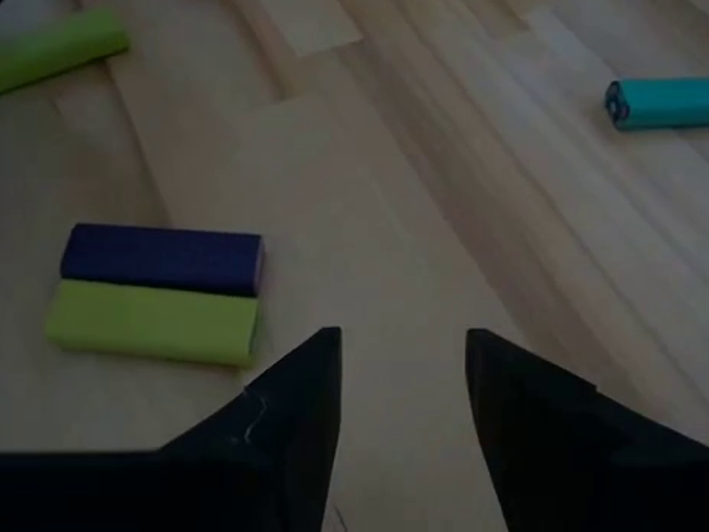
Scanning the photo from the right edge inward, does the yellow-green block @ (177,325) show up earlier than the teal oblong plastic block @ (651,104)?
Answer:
no
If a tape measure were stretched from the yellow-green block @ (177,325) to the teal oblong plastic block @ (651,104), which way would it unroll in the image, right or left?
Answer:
right
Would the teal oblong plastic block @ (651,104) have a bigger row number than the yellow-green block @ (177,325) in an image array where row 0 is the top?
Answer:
no
